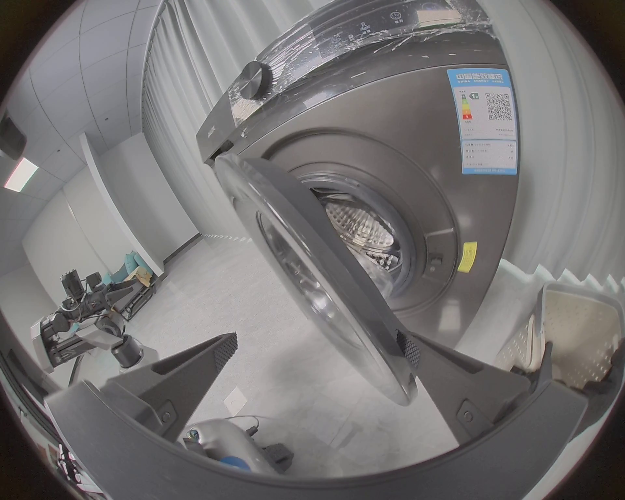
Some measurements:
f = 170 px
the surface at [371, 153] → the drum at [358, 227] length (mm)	457
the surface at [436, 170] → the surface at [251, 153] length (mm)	300
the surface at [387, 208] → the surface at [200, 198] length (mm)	2524
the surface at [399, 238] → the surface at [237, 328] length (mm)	1000
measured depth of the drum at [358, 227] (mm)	629
